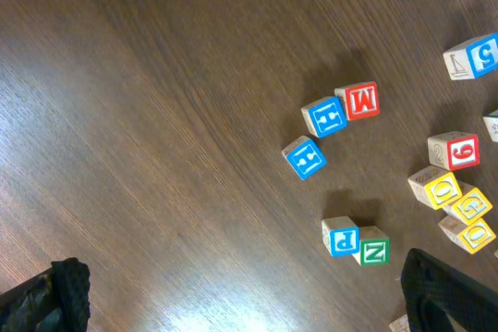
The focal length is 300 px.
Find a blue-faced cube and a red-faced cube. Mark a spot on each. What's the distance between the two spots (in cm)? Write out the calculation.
Blue-faced cube: at (306, 158), depth ~ 29.0 cm
Red-faced cube: at (454, 147), depth ~ 28.7 cm
Difference in the image plane ~ 14.3 cm
Depth difference = 29.0 - 28.7 = 0.3 cm
Total distance = sqrt(difference in the image plane**2 + depth difference**2) = sqrt(14.3**2 + 0.3**2) = 14.3 cm
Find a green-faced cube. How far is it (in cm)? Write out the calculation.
Position in the image: (371, 255)
Opposite edges: (371, 227), (371, 265)
Span in pixels = 265 - 227 = 38 px
Physical span ~ 4.1 cm
Depth = focal length * physical span / span in pixels = 300 * 4.1 / 38 = 32.4 cm
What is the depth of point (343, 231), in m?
0.307
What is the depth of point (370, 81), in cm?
27.4
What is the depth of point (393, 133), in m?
0.315
